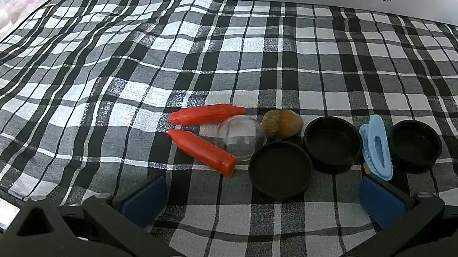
Q: If the picture were mirrored vertically, on which side of the acorn would the blue hair clip show up, right or left?
A: right
Q: Tallying items from right to left across the image, does the acorn get tallied before the blue hair clip?
A: no
